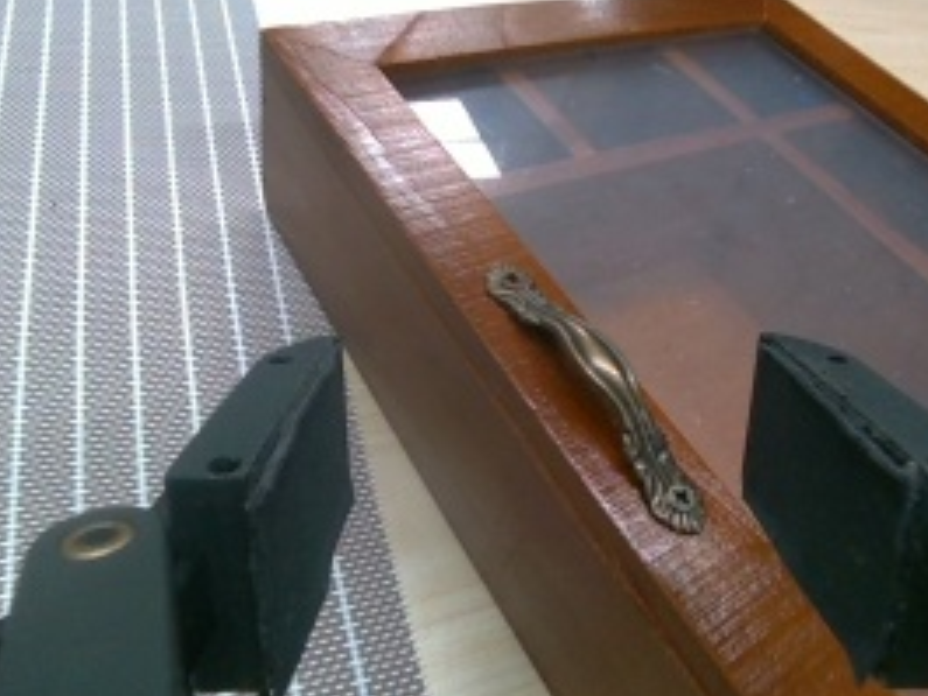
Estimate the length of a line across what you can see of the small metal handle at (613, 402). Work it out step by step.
True size ≈ 5.9 cm
Opposite edges: (513, 267), (703, 523)
Size in the image = √((703 - 513)² + (523 - 267)²) = 319 px
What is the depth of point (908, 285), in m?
0.191
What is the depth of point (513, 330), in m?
0.142
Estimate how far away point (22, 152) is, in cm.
22.9
